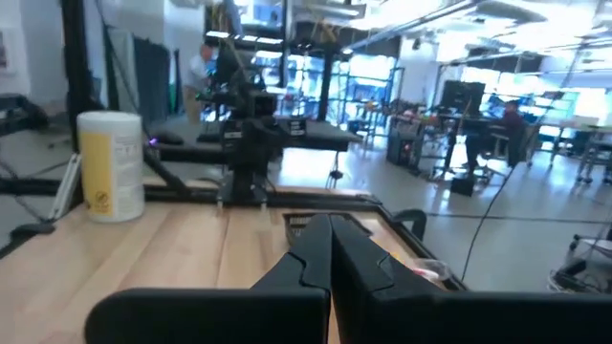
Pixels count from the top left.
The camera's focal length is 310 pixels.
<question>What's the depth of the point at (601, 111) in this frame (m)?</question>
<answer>4.685 metres.</answer>
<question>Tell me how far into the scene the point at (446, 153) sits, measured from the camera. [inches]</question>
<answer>179.7 inches.</answer>
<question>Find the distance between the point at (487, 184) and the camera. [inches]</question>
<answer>173.9 inches.</answer>
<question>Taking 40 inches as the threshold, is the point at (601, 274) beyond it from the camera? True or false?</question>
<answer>True.</answer>
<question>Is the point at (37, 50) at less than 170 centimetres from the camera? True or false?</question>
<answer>False.</answer>
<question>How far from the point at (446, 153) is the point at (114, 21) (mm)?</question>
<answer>5165 millimetres.</answer>
